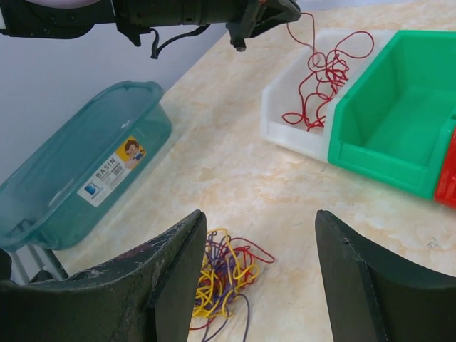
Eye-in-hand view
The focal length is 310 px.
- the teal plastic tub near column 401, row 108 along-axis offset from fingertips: 24.0cm
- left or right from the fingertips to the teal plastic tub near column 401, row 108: Right
